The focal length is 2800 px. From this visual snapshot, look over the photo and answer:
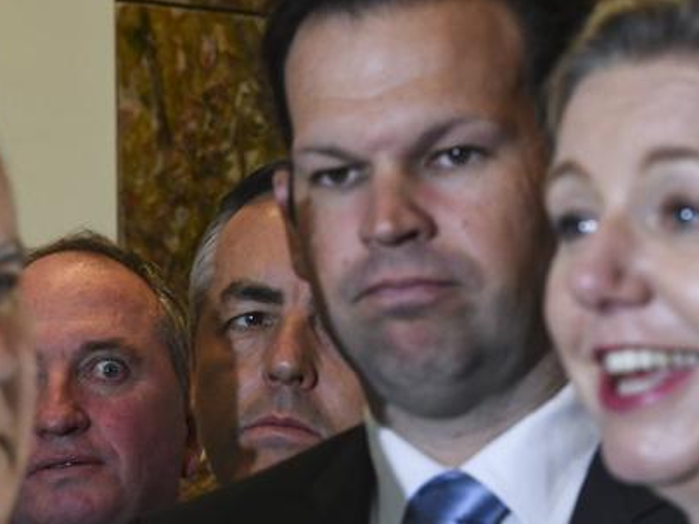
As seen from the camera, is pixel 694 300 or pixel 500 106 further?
pixel 500 106

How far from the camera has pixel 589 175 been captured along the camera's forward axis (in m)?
2.65

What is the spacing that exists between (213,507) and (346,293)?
1.24 ft

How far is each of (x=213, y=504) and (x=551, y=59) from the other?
2.16ft

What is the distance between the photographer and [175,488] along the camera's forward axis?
4.24 meters

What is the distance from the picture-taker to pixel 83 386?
13.8 ft

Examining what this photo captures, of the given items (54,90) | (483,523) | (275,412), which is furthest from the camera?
(54,90)

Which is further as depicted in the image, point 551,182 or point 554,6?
point 554,6

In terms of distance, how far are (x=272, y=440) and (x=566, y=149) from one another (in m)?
1.46

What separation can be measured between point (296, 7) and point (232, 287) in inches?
39.4

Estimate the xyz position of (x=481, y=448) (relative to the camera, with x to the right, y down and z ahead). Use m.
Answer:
(0.15, 0.21, 3.14)

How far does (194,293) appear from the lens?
4.43 meters

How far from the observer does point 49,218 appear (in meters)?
5.52

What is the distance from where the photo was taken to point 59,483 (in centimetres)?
408

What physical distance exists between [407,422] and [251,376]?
99 centimetres

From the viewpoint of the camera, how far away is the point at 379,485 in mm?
3215

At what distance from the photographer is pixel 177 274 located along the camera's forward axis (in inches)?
224

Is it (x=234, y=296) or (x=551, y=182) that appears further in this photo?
(x=234, y=296)

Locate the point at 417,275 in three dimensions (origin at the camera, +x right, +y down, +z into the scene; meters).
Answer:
(0.07, 0.01, 3.03)

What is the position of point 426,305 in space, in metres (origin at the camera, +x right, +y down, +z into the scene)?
(0.08, 0.05, 3.05)

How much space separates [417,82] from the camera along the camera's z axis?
3120 millimetres

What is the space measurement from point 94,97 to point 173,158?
0.22 m

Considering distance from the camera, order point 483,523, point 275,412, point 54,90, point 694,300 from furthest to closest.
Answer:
point 54,90 → point 275,412 → point 483,523 → point 694,300
